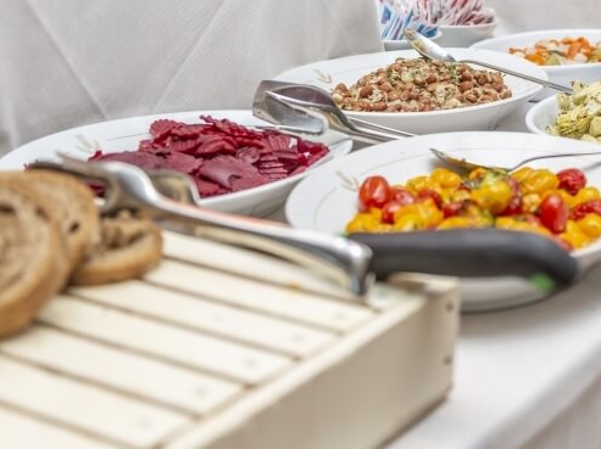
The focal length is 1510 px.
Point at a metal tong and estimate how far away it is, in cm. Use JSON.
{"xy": [222, 224], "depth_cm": 87.5}
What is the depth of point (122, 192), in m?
0.910
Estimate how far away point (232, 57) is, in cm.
139.6
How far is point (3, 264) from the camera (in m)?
0.819
